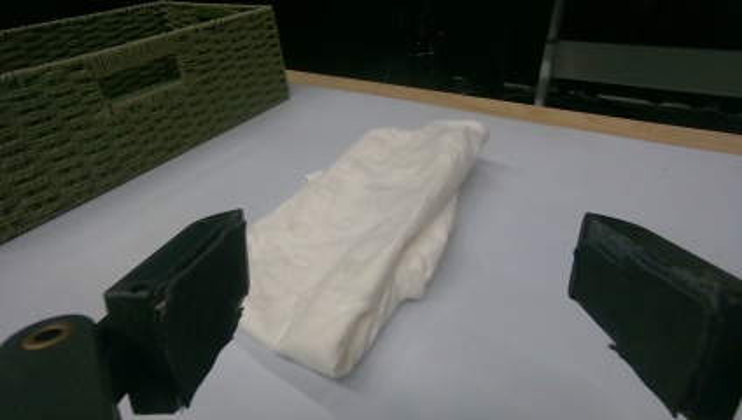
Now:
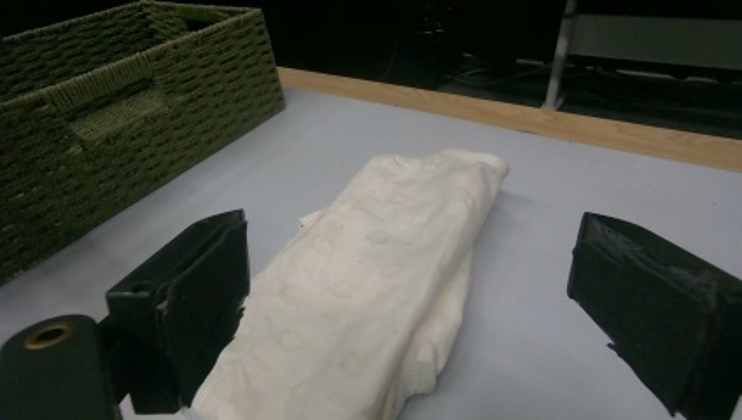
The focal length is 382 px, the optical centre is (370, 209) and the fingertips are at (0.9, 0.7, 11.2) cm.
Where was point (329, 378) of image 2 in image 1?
[334, 280]
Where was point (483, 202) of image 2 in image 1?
[467, 157]
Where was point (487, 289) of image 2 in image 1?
[469, 229]
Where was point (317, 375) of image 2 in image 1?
[323, 281]
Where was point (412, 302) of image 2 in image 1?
[405, 223]
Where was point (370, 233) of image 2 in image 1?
[368, 184]
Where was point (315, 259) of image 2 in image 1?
[320, 204]
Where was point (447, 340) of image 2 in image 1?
[434, 255]
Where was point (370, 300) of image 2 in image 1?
[368, 229]
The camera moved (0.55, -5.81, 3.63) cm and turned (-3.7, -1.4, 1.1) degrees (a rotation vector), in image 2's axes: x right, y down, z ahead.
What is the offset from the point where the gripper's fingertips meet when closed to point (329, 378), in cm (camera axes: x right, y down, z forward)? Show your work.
Same point in image 1: (334, 280)
Lens distortion: small
With the camera's turn undone = (334, 280) rotated by (3.7, 1.4, -1.1) degrees = (345, 255)
Shift in y = 255 - 378 = -123 px
Pixels from centre = 255 - 209 = 46 px
Depth = (focal length × move down - pixels from centre × move ahead) / shift = (382 × (-5.81) - 46 × 3.63) / (-123) = (-2219.42 - 166.98) / (-123) = -2386.4 / (-123) = 19.4 cm
Right of the camera = (x - centre x) × depth / focal length = (329 - 370) × 19.4 / 382 = -2.1 cm
Down from the camera = (y - centre y) × depth / focal length = (378 - 209) × 19.4 / 382 = 8.6 cm
From the fingertips = (right, down, depth) - fingertips = (-2.1, 8.6, 19.4) - (0.9, 0.7, 11.2) = (-3.0, 7.9, 8.2) cm
Would the fingertips close on that exact spot? no
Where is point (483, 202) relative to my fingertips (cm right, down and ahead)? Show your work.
Same point in image 1: (467, 157)
Lens distortion: small
With the camera's turn undone = (467, 157) rotated by (3.7, 1.4, -1.1) degrees = (477, 129)
Shift in y = 129 - 202 = -73 px
Pixels from centre = 129 - 209 = -80 px
Depth = (focal length × move down - pixels from centre × move ahead) / shift = (382 × (-5.81) - (-80) × 3.63) / (-73) = (-2219.42 - (-290.4)) / (-73) = -1929.02 / (-73) = 26.4 cm
Right of the camera = (x - centre x) × depth / focal length = (483 - 370) × 26.4 / 382 = 7.8 cm
Down from the camera = (y - centre y) × depth / focal length = (202 - 209) × 26.4 / 382 = -0.5 cm
From the fingertips = (right, down, depth) - fingertips = (7.8, -0.5, 26.4) - (0.9, 0.7, 11.2) = (6.9, -1.2, 15.2) cm
Would the fingertips close on that exact spot? no
